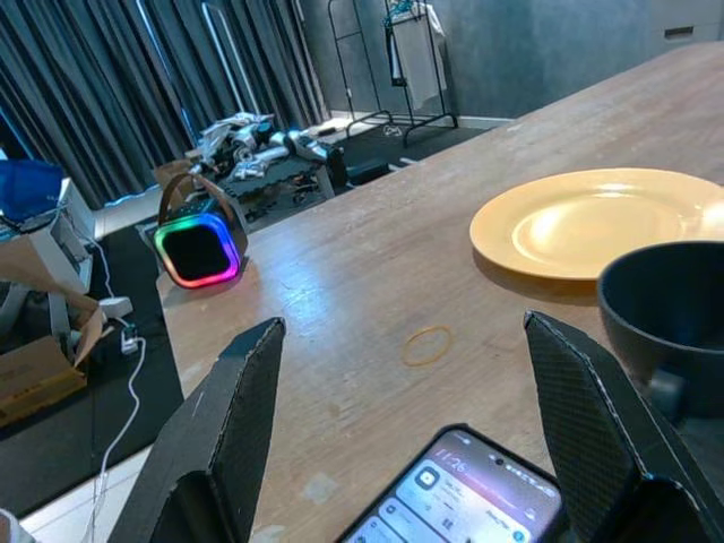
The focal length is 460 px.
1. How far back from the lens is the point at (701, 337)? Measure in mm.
249 millimetres
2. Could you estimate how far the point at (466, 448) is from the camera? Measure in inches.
9.1 inches
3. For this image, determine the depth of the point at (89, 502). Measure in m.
1.125 metres
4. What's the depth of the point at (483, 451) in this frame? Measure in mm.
225 millimetres
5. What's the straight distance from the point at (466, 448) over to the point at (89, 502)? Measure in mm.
1257 millimetres
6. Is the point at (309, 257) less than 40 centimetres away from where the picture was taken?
Nope
